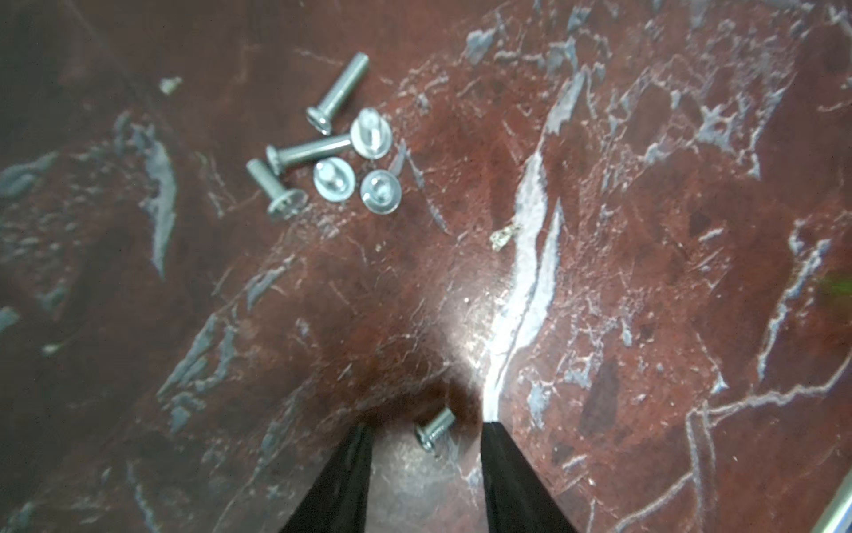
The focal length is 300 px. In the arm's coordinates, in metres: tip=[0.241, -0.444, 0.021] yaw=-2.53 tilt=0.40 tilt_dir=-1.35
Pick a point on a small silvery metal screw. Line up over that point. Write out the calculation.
Small silvery metal screw: at (321, 113)
Going straight down, the gripper lands at: (422, 423)
Error right in the image ≈ -0.027 m
Error up in the image ≈ 0.090 m
Image right, in the arm's axes = (cos(yaw), sin(yaw)) = (cos(-2.53), sin(-2.53)) = (-0.819, -0.574)
Image up, in the arm's axes = (-sin(yaw), cos(yaw)) = (0.574, -0.819)
Move = error right × image right + error up × image up = -0.027 × (-0.819, -0.574) + 0.090 × (0.574, -0.819) = (0.074, -0.058) m
Target = tip + move = (0.241, -0.444) + (0.074, -0.058) = (0.315, -0.502) m
Length of the move = √(0.074² + (-0.058)²) = 0.094 m
Lined up before moving (within 0.02 m)? 0.094 ≥ 0.02, so no
